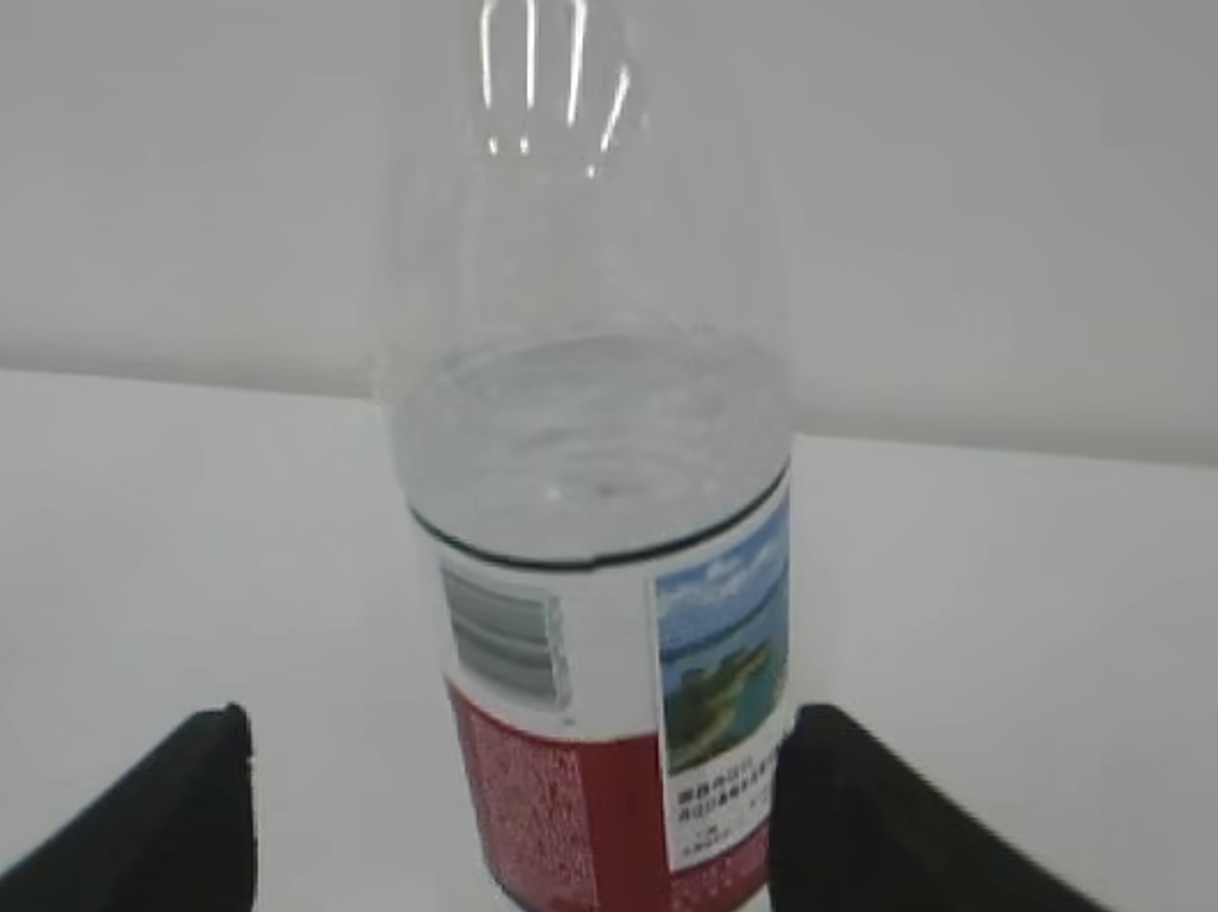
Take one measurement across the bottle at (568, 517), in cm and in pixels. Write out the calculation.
Real size: about 5.8 cm
Edges: (414, 519), (787, 516)
Size in pixels = sqrt((787 - 414)^2 + (519 - 516)^2) = 373 px
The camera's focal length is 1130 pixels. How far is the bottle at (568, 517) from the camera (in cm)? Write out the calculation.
Distance from the camera = focal length * real size / size in pixels = 1130 * 5.8 / 373 = 17.6 cm
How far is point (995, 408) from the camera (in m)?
0.407
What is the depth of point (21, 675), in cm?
35.2
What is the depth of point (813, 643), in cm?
32.2
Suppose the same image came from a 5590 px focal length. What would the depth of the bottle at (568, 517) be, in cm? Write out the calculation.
Distance from the camera = focal length * real size / size in pixels = 5590 * 5.8 / 373 = 86.9 cm
